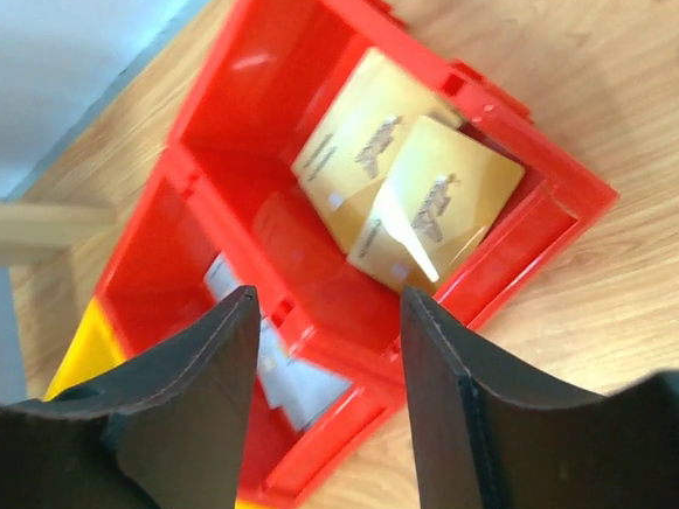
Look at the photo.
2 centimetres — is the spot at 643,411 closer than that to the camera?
no
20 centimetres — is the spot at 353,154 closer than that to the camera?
no
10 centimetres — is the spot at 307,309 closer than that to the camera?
no
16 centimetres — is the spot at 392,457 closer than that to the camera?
no
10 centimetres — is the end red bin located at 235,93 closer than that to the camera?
no
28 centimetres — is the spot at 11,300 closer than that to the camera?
no
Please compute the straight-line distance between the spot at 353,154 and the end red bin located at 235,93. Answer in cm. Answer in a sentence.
The segment joining the spot at 353,154 and the end red bin located at 235,93 has a length of 7.1 centimetres.
